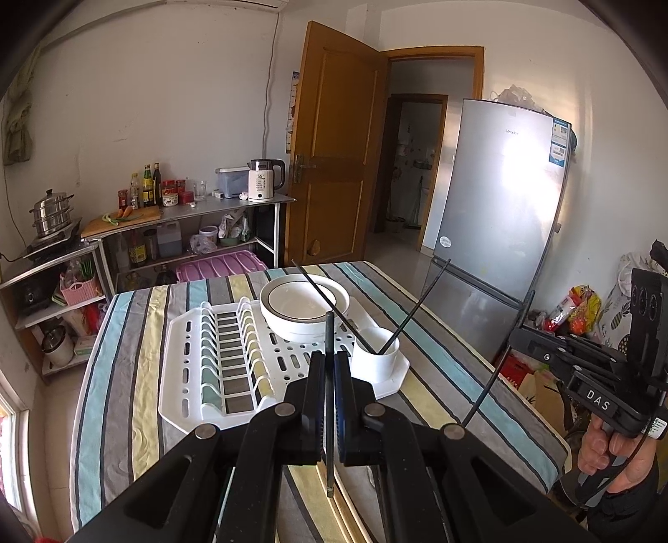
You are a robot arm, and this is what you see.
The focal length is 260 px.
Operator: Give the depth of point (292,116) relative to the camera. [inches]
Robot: Its depth is about 51.4 in.
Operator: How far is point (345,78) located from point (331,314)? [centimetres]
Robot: About 183.0 cm.
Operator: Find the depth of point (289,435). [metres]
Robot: Maybe 0.073 m.
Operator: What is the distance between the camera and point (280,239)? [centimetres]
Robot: About 159.5 cm from the camera.
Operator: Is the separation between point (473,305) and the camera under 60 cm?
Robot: no
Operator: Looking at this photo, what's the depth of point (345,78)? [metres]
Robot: It's roughly 1.273 m from the lens.
